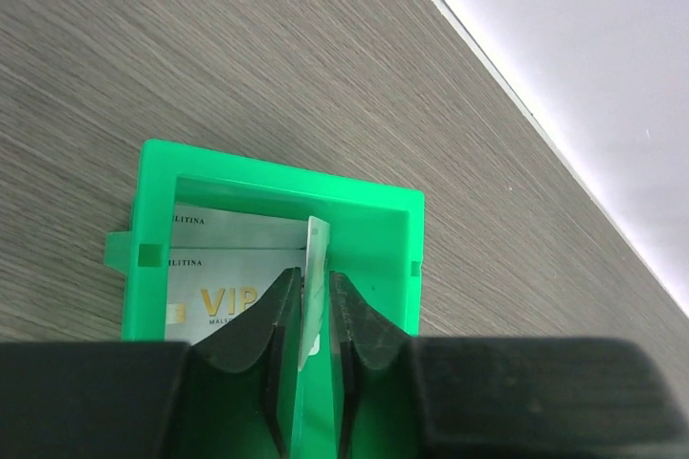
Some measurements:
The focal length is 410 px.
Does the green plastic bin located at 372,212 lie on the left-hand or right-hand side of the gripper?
For the green plastic bin located at 372,212, it's right.

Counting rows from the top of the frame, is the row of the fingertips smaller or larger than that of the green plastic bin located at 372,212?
The row number is larger for the fingertips.

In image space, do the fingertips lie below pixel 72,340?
No.

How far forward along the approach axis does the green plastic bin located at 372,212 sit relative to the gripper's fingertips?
About 1.6 inches.

